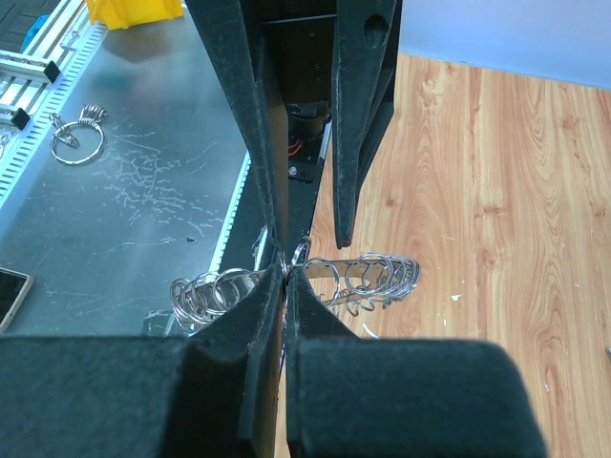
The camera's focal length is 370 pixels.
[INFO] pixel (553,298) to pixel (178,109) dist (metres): 0.676
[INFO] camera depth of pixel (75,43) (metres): 0.706
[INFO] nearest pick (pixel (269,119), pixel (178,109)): pixel (269,119)
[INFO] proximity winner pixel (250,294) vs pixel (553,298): pixel (250,294)
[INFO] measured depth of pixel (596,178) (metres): 0.636
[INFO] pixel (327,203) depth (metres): 0.590
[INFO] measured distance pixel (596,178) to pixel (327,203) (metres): 0.473
